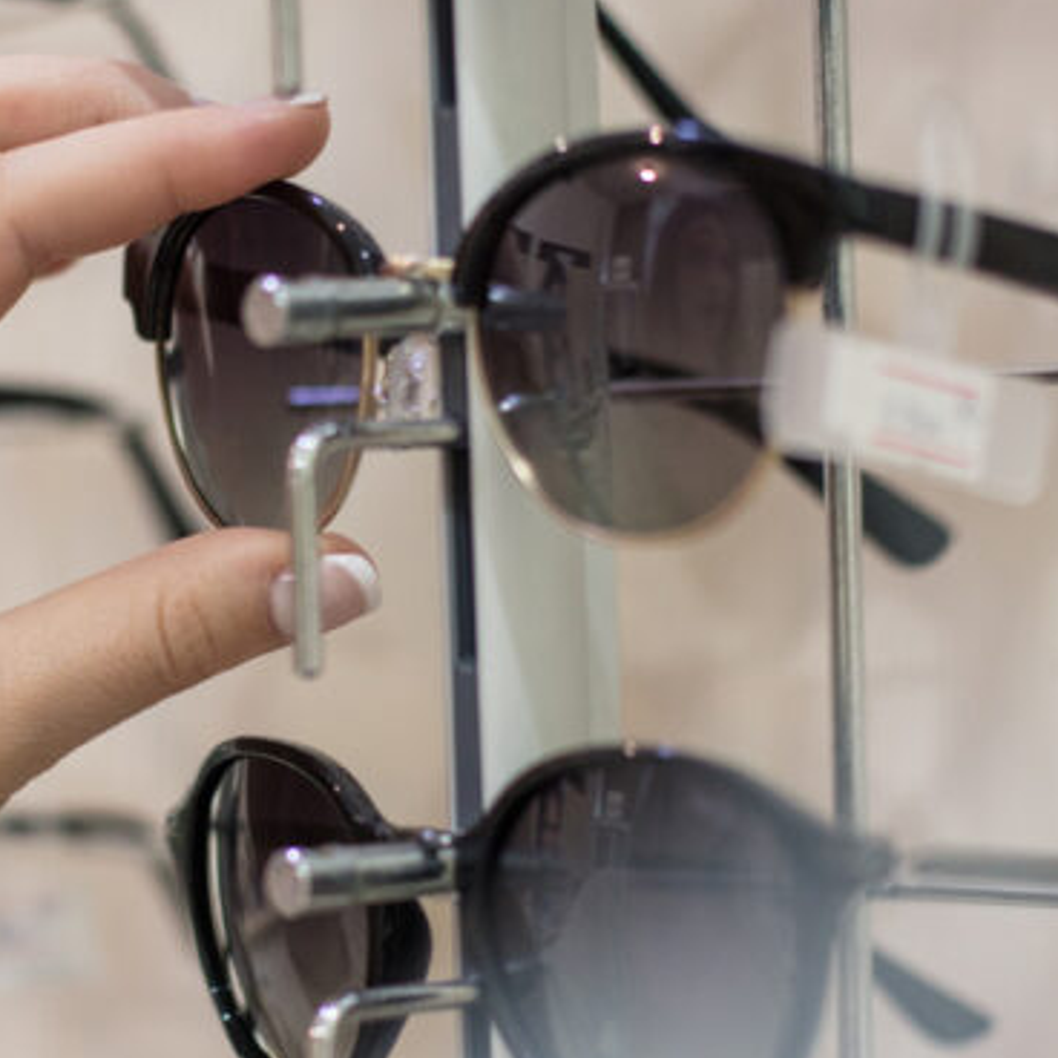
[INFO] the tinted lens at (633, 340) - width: 1.9 inches
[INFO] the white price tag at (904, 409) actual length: 1.5 inches
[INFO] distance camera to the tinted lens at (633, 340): 15.8 inches
